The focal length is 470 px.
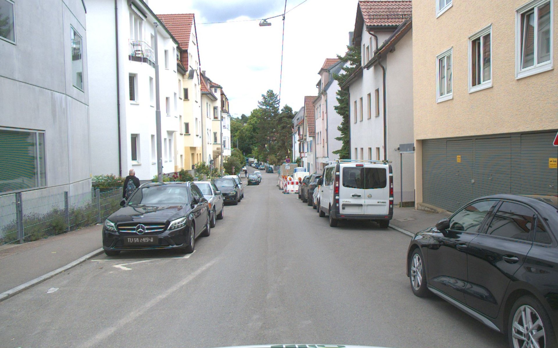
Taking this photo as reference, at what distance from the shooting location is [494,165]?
12721 millimetres

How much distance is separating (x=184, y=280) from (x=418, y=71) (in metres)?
13.9

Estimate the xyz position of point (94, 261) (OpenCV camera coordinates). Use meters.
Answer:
(-3.77, 1.71, 9.35)

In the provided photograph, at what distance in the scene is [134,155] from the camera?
29.1 m

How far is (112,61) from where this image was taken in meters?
24.5

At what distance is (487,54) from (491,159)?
2750 mm

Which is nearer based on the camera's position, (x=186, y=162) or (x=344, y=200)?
(x=344, y=200)

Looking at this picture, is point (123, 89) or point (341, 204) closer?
point (341, 204)

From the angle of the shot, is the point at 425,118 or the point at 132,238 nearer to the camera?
the point at 132,238

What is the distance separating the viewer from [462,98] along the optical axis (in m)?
14.1

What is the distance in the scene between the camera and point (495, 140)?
12603 millimetres

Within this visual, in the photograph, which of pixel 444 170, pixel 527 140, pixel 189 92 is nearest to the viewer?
pixel 527 140

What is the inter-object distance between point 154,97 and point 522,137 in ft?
70.0

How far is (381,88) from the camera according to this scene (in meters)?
23.7

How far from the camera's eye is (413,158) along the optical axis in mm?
22444

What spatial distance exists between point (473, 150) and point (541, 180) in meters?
3.63

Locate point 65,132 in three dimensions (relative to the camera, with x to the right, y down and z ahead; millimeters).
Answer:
(-7358, -1244, 15862)

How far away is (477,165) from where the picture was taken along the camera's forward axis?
13.8 m

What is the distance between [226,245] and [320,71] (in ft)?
135

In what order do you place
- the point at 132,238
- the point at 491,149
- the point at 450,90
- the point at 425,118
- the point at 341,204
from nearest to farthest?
1. the point at 132,238
2. the point at 491,149
3. the point at 341,204
4. the point at 450,90
5. the point at 425,118

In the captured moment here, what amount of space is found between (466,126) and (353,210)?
4.12 m

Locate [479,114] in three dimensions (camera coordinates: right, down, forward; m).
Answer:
(5.46, -1.50, 13.03)

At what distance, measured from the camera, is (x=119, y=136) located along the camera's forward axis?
24649mm
